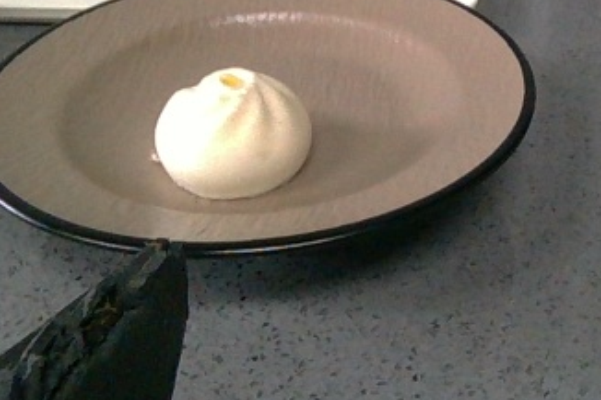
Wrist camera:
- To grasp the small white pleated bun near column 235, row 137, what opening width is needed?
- 5.6 centimetres
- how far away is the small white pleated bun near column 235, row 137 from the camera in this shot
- 26.0 centimetres
